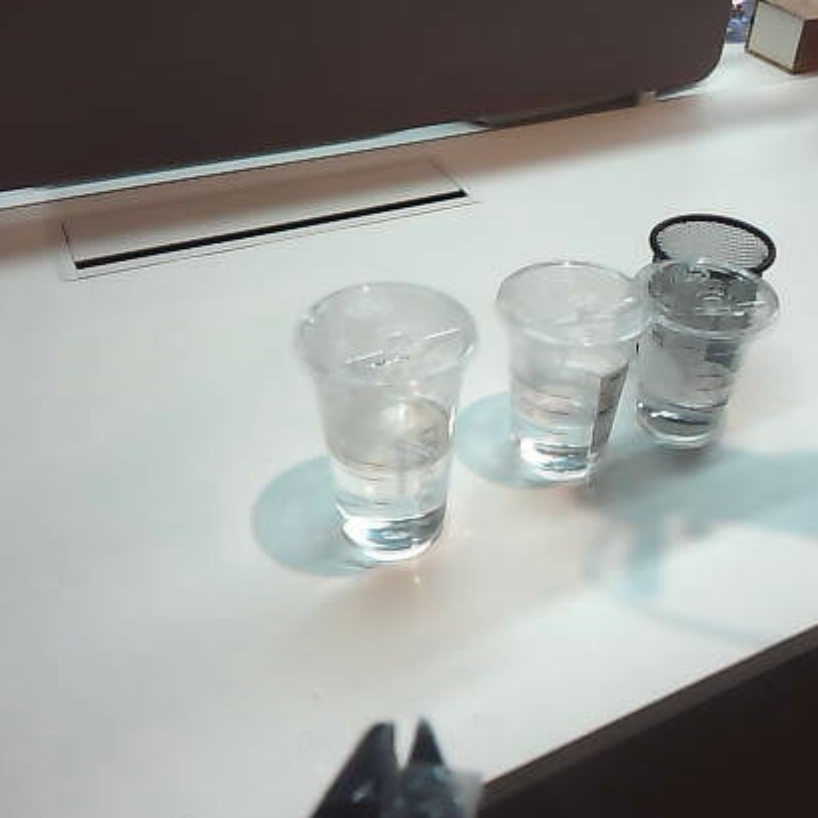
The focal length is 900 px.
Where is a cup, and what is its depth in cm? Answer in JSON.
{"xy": [386, 346], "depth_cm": 46.8}
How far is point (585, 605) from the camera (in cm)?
52.6
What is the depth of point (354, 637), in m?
0.501
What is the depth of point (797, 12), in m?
1.233
